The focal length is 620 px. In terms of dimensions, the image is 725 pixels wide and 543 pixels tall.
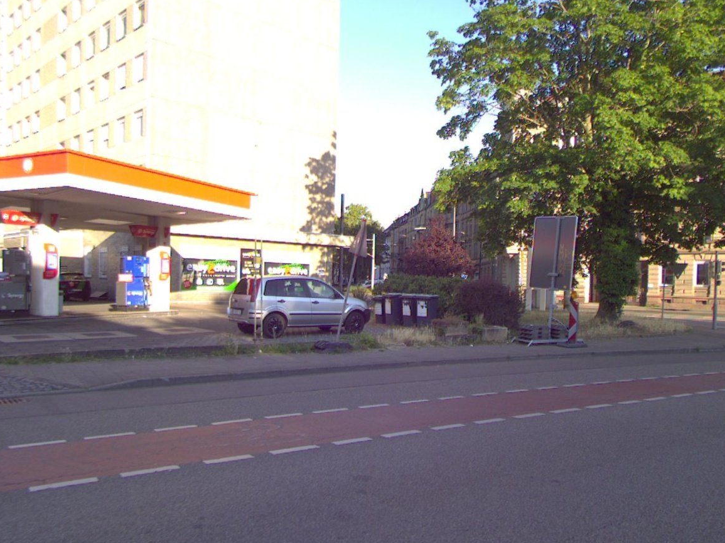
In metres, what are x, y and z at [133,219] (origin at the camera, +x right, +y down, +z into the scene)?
(-9.39, -2.05, 25.28)

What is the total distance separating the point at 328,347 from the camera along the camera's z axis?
13.8m

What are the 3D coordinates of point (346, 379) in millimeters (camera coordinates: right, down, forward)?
(-293, 1816, 10865)

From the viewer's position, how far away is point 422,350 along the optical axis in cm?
1455

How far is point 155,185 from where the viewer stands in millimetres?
18528

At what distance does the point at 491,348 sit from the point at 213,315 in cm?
1124

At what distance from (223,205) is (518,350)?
11.3 m

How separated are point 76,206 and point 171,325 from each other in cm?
624

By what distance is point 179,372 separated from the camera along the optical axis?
10.6 m

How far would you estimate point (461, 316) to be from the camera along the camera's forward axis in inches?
677

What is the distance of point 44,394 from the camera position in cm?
908

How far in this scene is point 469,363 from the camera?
520 inches

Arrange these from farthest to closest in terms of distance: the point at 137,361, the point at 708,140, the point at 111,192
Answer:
the point at 708,140
the point at 111,192
the point at 137,361

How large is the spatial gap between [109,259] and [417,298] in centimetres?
2165

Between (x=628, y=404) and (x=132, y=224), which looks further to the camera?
(x=132, y=224)

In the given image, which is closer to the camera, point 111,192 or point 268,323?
point 268,323

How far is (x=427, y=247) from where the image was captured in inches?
977

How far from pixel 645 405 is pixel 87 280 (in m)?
30.3

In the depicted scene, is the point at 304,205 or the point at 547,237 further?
the point at 304,205

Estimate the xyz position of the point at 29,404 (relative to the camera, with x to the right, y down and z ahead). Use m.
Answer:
(-4.46, 1.71, 8.14)

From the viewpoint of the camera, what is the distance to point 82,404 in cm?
822

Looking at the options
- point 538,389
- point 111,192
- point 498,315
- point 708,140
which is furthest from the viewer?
point 708,140

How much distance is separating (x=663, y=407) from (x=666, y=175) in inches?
643
